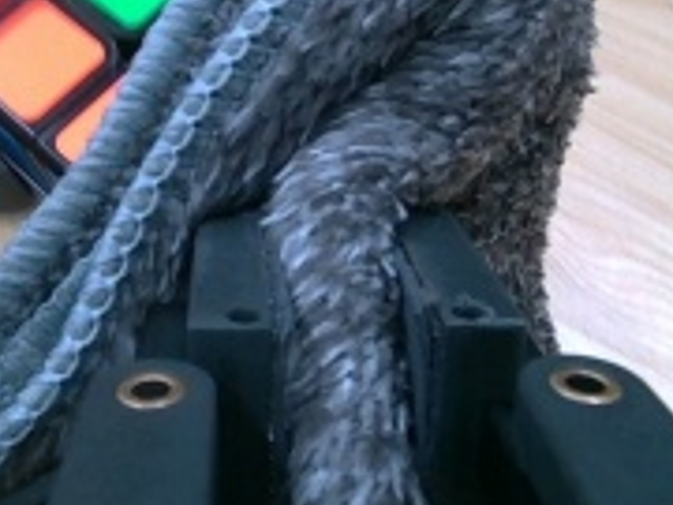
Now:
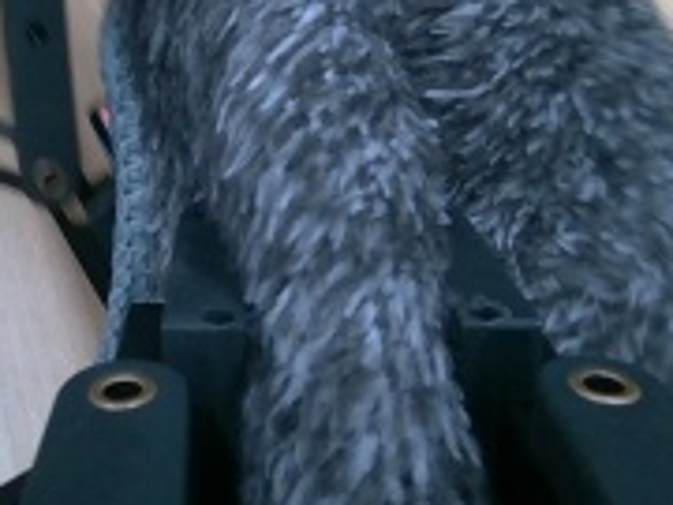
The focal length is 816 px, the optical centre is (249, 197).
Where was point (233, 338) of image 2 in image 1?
on the gripper
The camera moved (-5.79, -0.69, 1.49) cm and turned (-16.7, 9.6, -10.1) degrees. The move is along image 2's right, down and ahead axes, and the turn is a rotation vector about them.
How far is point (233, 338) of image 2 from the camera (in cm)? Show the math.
Same point in image 1: it moves with the camera, so can't triangulate
Depth: about 7.5 cm
